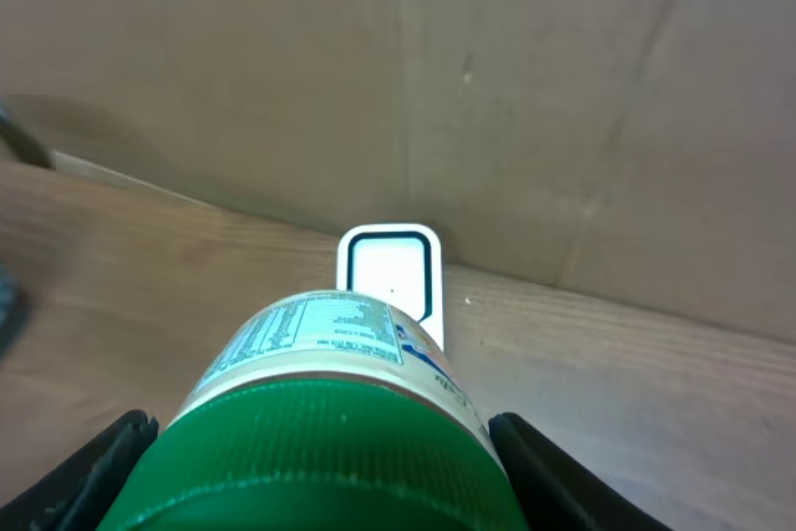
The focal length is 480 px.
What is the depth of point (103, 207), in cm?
67.0
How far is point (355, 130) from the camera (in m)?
0.425
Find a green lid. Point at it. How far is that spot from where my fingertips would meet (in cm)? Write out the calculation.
Where the fingertips would meet: pixel (334, 438), depth ~ 9.5 cm
Green lid: pixel (301, 455), depth ~ 5.9 cm
Forward = object depth - fingertip depth = 5.9 - 9.5 = -3.6 cm
Right of the fingertips ~ -0.4 cm
Down from the fingertips ~ -1.1 cm
Straight-line distance = sqrt(forward**2 + right**2 + down**2) = sqrt((-3.6)**2 + (-0.4)**2 + (-1.1)**2) = 3.8 cm
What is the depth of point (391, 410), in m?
0.069
